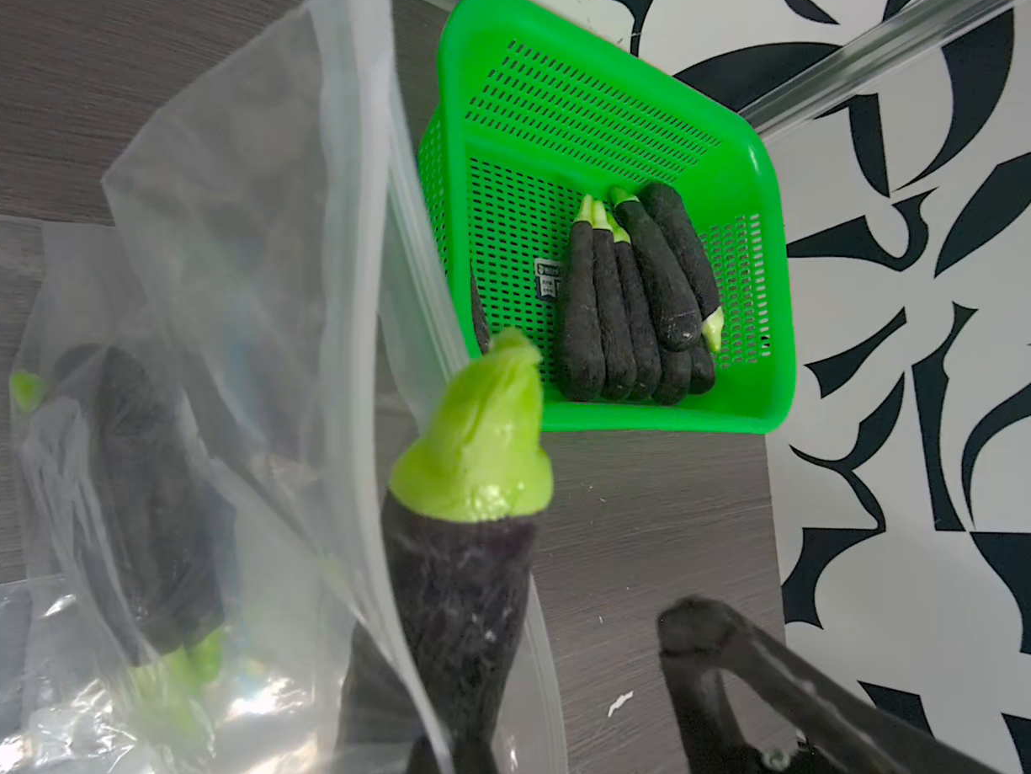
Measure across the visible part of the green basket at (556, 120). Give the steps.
True size ≈ 25.5 cm
Edge pixels: (607, 42), (607, 429)
Apparent size = 429 - 42 = 387 px
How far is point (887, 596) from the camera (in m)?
0.615
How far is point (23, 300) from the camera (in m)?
0.292
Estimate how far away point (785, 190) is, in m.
0.683
